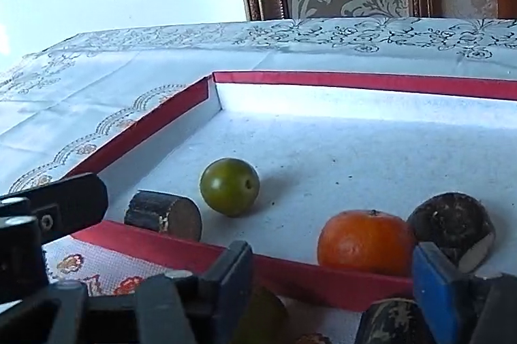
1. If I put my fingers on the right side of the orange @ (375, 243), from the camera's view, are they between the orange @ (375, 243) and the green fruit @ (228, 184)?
no
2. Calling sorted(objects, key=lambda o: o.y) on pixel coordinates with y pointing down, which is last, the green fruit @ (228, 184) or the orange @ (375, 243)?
the orange
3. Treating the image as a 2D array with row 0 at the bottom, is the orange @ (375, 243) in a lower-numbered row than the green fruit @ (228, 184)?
yes
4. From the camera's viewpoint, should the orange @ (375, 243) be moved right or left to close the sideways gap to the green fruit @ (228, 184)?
left
